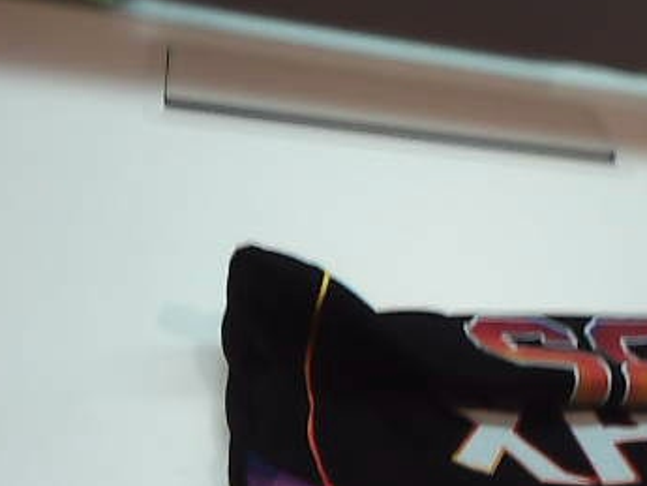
> Which of these two is further from the camera: point column 111, row 387, point column 432, row 92? Answer in a sentence.
Out of point column 111, row 387 and point column 432, row 92, the one further from the camera is point column 432, row 92.
> dist point column 49, row 455 to point column 481, row 250? Answer in a sentence.
The actual distance between point column 49, row 455 and point column 481, row 250 is close to 30.8 centimetres.
> Tell me how far into the scene point column 72, row 162 sits, measured from the camera. Answer in a sentence.
Relative to the camera, point column 72, row 162 sits at a depth of 58.1 centimetres.
> Does point column 359, row 378 appear closer to the camera than point column 634, row 81 in this picture?
Yes
> How far is point column 481, row 250 from where the picture was taken? Answer in a sentence.
The camera sees point column 481, row 250 at a depth of 58.3 centimetres.
